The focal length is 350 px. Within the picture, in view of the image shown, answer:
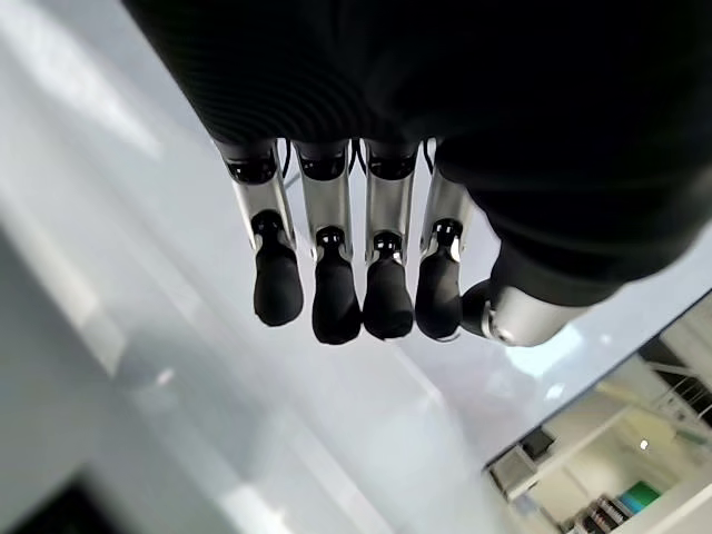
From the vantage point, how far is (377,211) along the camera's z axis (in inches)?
5.09

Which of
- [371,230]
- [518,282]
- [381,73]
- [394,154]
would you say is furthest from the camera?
[371,230]

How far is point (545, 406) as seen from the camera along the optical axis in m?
0.643

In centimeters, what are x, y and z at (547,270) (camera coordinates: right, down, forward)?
(4.1, -0.4, 7.5)

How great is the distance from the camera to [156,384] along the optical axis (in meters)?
0.221

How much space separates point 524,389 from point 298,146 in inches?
26.50

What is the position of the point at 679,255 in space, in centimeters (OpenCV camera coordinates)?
(6.0, -0.6, 6.4)

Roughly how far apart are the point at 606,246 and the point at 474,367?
63.9 cm

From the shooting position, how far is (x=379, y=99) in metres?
0.061

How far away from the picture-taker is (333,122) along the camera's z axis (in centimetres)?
7.2

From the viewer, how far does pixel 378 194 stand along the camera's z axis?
0.408 feet

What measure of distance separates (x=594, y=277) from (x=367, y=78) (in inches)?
2.34

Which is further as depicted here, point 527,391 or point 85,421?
point 527,391

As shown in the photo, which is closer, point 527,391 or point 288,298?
point 288,298

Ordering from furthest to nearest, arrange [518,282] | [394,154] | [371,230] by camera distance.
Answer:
[371,230] → [394,154] → [518,282]

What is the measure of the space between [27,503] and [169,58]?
0.615 feet

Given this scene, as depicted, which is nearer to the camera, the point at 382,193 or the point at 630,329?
the point at 382,193

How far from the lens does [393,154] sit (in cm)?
10.9

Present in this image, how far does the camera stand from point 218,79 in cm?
6.4

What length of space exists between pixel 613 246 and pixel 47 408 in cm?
23.7

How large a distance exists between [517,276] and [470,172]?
33 millimetres

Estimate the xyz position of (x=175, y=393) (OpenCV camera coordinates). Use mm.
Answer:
(-120, 68, 226)

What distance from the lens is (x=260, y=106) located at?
7.0 centimetres
